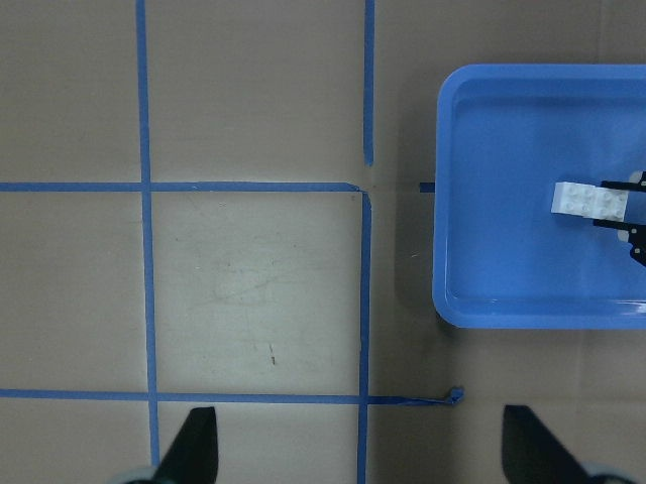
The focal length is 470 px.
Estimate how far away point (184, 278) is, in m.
0.52
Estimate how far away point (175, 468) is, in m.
0.11
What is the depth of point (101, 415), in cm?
54.2
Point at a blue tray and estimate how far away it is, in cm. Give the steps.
Pixel: (523, 128)
Edge pixels: (539, 65), (539, 327)
Span in the image = 327 - 65 = 262 px
Physical span ≈ 26.3 cm
Distance from the camera = focal length * physical span / span in the image = 470 * 26.3 / 262 = 47.2 cm
